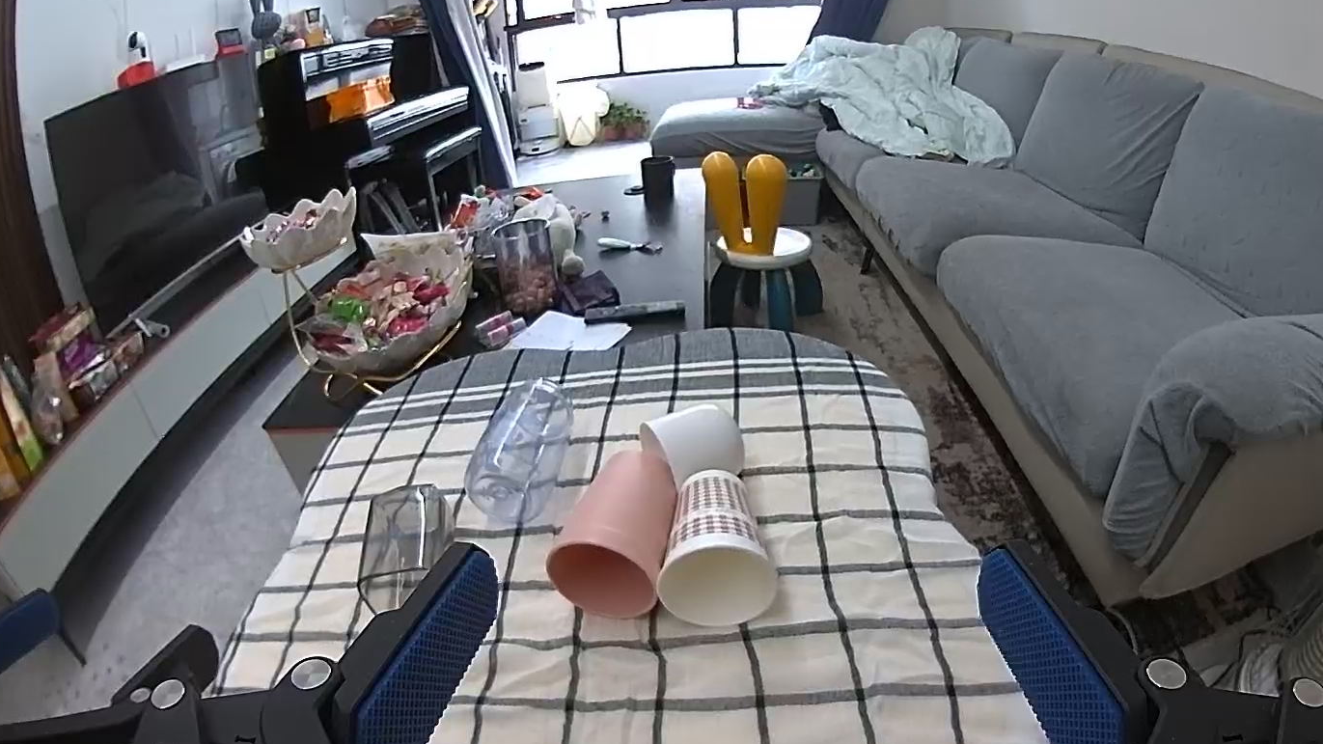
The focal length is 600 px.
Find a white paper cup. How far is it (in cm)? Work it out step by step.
Pixel: (720, 575)
Endpoints: (669, 537), (772, 562)
Apparent size = √((772 − 669)² + (562 − 537)²) = 106 px
Real size ≈ 6.3 cm
Distance from the camera = focal length × real size ÷ apparent size = 600 × 6.3 ÷ 106 = 35.7 cm
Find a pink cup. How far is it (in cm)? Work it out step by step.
Pixel: (619, 506)
Endpoints: (566, 522), (666, 542)
Apparent size = √((666 − 566)² + (542 − 522)²) = 102 px
Real size ≈ 6.3 cm
Distance from the camera = focal length × real size ÷ apparent size = 600 × 6.3 ÷ 102 = 37.1 cm
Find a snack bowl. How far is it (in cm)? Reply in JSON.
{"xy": [291, 239], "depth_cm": 60.2}
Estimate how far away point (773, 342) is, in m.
0.646
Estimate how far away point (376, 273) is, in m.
0.854
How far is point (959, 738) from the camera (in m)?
0.278
